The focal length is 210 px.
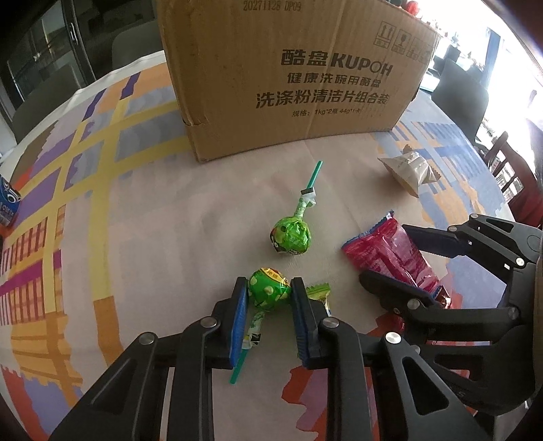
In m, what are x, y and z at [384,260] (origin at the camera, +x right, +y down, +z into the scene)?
(0.077, 0.020, 0.123)

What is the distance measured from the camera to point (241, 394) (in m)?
0.099

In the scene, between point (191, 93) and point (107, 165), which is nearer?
point (191, 93)

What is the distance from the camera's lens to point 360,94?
13.9 cm

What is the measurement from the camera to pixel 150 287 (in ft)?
0.402

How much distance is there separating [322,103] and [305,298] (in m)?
0.145

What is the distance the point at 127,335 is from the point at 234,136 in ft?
0.551

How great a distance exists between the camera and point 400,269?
120 mm

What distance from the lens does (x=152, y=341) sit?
6.2 centimetres

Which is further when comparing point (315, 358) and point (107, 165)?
point (107, 165)

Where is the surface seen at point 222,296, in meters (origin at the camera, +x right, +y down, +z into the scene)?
(-0.030, 0.041, 0.124)

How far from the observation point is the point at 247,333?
112mm

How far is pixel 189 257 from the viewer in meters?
0.133

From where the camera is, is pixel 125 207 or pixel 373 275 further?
pixel 125 207

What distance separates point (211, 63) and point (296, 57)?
0.053 metres

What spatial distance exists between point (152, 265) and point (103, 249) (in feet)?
0.177

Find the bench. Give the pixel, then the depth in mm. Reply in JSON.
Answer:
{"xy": [153, 221], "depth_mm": 143}

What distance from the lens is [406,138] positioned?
0.206m
